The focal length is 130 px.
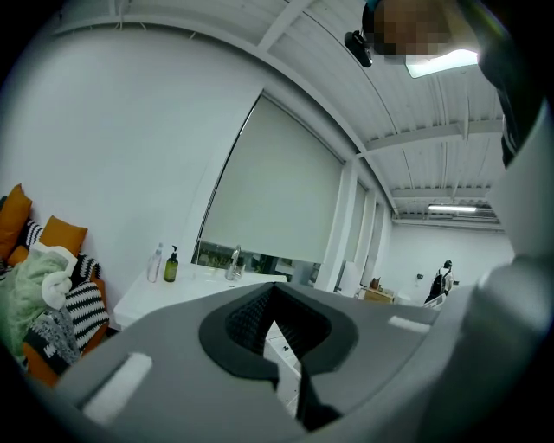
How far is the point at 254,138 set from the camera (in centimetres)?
108.2

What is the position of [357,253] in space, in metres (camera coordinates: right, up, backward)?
(1.708, -0.695, -2.331)

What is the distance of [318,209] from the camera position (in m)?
1.580

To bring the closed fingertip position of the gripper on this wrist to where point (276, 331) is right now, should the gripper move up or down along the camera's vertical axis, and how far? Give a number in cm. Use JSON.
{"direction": "down", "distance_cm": 49.9}

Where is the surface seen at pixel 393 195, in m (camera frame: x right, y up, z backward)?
(3.006, 0.596, -2.571)

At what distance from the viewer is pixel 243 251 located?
1091 millimetres

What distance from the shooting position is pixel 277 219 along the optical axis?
1.256 meters

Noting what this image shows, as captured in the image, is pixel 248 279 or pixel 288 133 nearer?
pixel 248 279

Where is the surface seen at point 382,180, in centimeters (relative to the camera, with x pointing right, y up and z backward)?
(221.7, 80.4, -215.6)

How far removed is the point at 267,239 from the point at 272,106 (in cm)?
141.2

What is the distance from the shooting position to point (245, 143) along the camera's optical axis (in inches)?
41.10

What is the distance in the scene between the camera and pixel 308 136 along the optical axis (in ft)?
4.779

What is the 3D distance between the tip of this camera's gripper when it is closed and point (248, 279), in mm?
902

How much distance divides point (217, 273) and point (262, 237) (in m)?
0.513

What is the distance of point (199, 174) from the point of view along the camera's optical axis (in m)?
0.731

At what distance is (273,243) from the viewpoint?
1242 mm

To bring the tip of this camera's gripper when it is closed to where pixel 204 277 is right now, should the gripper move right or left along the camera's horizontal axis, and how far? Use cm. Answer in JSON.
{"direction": "left", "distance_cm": 42.8}

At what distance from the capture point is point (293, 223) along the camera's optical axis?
137.3 cm

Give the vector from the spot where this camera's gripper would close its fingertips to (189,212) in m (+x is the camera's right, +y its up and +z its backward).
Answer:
(-0.519, 0.097, -0.603)

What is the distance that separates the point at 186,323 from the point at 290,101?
1.775 m

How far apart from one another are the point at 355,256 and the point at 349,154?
6.339 ft

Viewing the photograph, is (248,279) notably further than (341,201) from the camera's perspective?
No

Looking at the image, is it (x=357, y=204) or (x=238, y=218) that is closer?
(x=238, y=218)

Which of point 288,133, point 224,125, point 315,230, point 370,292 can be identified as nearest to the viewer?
point 224,125

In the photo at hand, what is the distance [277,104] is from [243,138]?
0.649 meters

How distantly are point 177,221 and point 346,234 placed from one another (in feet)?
6.410

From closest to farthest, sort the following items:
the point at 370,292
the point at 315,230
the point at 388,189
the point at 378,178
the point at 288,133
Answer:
the point at 288,133 < the point at 315,230 < the point at 370,292 < the point at 378,178 < the point at 388,189
